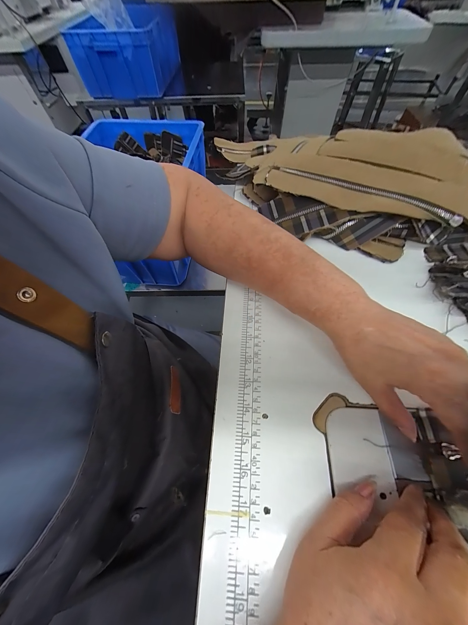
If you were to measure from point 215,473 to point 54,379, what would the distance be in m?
0.154

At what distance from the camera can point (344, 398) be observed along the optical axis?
22.5 centimetres

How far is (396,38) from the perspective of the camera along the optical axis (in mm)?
950

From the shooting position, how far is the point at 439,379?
0.155 metres

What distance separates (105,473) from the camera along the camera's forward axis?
0.179 m

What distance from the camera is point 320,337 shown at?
0.253 m

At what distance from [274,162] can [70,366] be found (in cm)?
35.8

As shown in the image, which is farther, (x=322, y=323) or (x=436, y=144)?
(x=436, y=144)

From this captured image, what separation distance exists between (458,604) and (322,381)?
140mm

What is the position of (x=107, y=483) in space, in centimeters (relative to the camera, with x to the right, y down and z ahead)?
(-10.6, 14.2, 18.3)

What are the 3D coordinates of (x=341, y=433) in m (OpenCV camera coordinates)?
(0.102, 0.114, 0.211)

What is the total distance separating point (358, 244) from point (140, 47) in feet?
3.701

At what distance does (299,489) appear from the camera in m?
0.190

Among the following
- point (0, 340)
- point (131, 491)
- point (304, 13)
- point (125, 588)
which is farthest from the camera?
point (304, 13)

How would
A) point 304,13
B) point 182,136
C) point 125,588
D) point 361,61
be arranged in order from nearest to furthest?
point 125,588, point 182,136, point 304,13, point 361,61

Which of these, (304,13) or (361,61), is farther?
(361,61)

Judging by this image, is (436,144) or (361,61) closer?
(436,144)

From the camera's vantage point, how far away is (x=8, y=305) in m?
0.148

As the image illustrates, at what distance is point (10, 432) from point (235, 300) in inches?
8.92

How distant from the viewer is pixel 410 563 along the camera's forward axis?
0.132m

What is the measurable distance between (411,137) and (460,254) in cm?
17.1

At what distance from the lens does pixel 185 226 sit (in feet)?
0.774

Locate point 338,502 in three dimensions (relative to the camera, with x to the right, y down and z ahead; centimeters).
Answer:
(8.1, 14.7, 17.3)
